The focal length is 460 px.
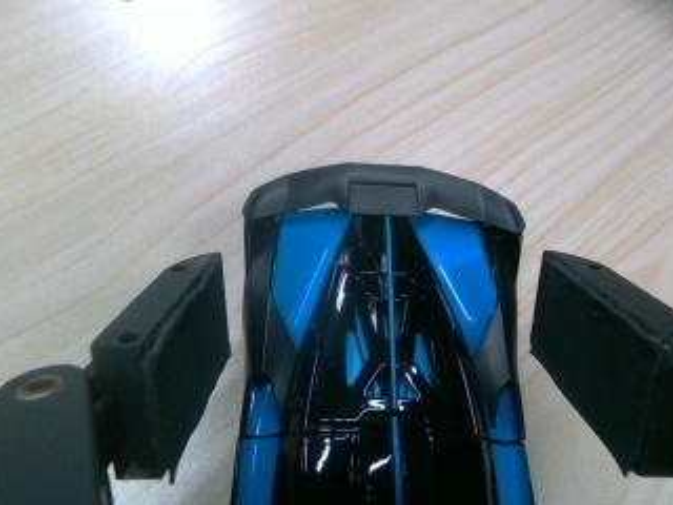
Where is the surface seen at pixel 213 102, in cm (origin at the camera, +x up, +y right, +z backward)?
(5.4, -4.4, -16.4)

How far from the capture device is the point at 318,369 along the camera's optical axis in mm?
84

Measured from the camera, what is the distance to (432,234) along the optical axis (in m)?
0.106

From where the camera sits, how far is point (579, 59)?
0.190m

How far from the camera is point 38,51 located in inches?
6.61

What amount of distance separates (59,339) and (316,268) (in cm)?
8.1

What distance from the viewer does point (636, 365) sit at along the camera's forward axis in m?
0.067

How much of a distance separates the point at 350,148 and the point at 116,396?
0.117m

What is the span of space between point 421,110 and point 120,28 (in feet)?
0.397

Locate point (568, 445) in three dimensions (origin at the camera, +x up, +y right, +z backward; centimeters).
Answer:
(-5.2, 6.3, -12.2)

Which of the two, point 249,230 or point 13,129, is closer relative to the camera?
point 249,230

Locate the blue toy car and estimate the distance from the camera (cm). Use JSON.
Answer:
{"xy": [385, 316], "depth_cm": 8.7}

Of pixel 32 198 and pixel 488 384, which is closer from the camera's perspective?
pixel 488 384

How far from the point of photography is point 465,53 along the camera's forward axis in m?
0.186

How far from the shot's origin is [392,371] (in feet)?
0.273

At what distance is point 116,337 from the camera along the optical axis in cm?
6.6

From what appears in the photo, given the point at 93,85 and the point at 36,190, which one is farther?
the point at 93,85
